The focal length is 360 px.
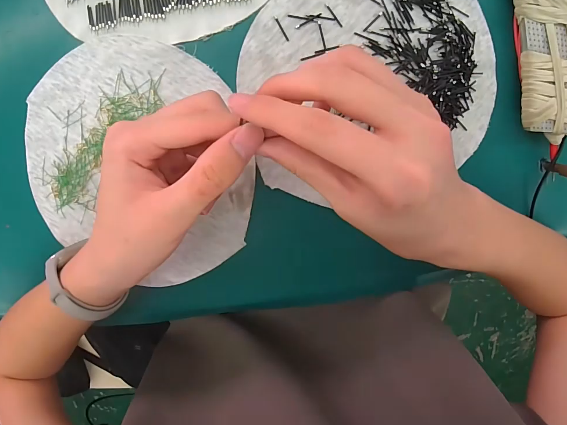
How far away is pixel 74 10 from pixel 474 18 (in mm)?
293

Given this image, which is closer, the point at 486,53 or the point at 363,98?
the point at 363,98

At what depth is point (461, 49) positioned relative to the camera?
0.712 feet

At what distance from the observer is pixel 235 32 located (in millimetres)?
214

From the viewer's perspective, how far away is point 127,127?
0.164 meters

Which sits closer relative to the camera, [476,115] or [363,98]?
[363,98]

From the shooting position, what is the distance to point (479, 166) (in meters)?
0.252

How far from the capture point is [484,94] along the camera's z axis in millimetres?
233

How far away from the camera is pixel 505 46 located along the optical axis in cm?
21.8

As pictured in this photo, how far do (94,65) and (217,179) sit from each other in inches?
5.63

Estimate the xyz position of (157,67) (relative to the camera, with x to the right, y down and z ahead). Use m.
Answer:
(-0.084, -0.099, 0.218)

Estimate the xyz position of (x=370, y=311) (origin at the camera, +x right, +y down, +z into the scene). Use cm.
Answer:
(7.8, 8.7, 30.3)

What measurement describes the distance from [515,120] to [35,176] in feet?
1.277

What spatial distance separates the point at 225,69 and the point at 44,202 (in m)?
0.181

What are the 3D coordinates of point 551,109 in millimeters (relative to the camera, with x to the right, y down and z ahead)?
(206, -78, 209)

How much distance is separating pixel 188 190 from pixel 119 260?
55mm

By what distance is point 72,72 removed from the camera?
21.3 centimetres

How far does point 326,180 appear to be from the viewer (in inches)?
6.93

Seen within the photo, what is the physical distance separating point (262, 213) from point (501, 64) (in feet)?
0.726

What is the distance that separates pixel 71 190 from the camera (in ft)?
0.798
